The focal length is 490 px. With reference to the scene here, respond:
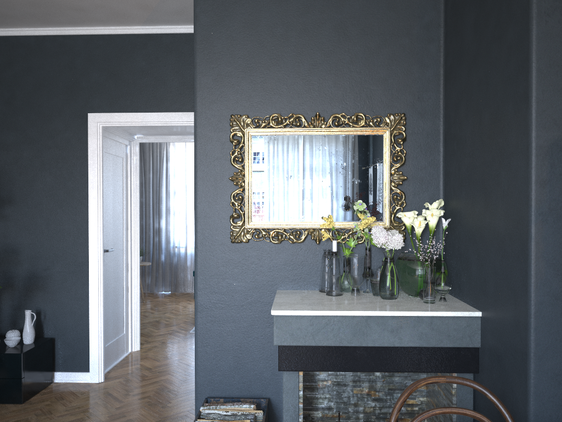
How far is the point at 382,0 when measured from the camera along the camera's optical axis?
2.90 metres

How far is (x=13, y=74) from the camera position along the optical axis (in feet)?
13.6

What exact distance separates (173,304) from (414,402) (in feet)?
17.6

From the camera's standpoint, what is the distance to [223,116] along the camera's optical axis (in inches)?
116

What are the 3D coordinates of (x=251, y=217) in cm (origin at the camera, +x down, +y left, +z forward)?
(-1, 18, 292)

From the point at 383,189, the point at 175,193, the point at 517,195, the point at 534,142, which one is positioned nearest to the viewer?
the point at 534,142

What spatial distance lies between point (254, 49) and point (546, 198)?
187cm

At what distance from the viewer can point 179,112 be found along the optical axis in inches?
161

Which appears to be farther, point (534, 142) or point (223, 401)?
point (223, 401)

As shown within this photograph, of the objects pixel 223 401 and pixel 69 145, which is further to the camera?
pixel 69 145

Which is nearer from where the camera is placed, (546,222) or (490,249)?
(546,222)

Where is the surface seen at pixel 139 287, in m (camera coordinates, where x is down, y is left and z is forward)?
(0.72, 1.48, 5.09)

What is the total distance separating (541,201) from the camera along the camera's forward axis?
1804mm

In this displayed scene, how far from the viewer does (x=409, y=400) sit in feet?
9.47

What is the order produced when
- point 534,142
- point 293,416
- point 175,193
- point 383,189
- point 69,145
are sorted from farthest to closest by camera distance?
point 175,193, point 69,145, point 383,189, point 293,416, point 534,142

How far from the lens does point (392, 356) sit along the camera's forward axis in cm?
234

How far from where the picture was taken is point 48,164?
4.15 meters

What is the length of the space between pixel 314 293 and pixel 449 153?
1.12 meters

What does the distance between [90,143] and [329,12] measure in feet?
7.56

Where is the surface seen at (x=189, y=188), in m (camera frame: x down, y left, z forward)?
(-0.55, 1.64, 8.69)

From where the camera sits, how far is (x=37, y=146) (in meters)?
4.15

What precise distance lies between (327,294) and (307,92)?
121cm

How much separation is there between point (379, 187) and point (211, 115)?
1.10m
